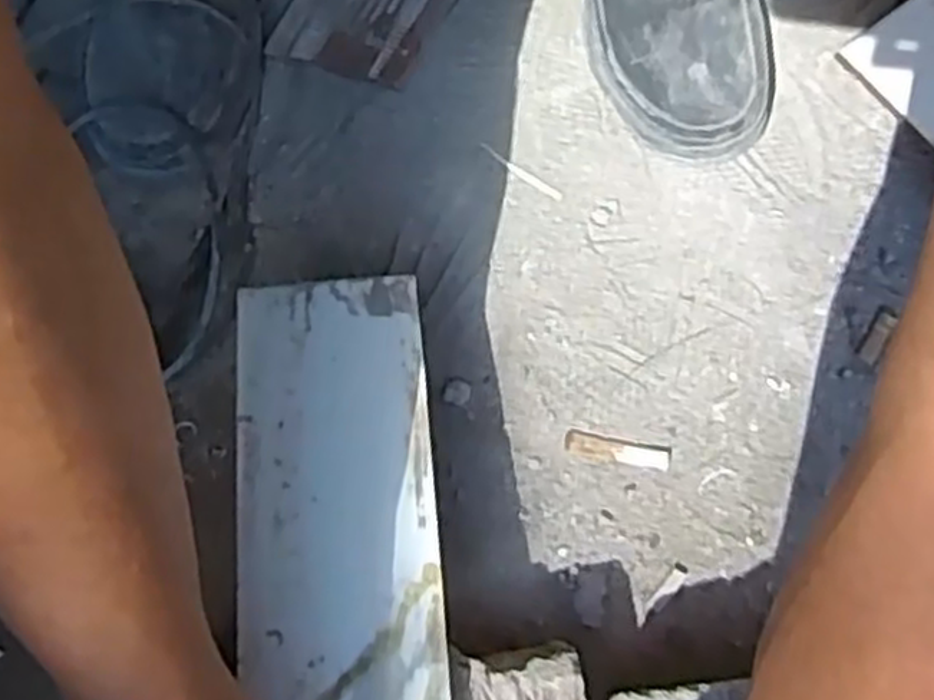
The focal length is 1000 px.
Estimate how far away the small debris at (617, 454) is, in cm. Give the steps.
Edges: (564, 442), (670, 463)
True span ≈ 5.8 cm
Span in pixels = sqrt((670 - 564)^2 + (463 - 442)^2) = 108 px
Distance from the camera = focal length * true span / span in pixels = 1000 * 5.8 / 108 = 53.7 cm
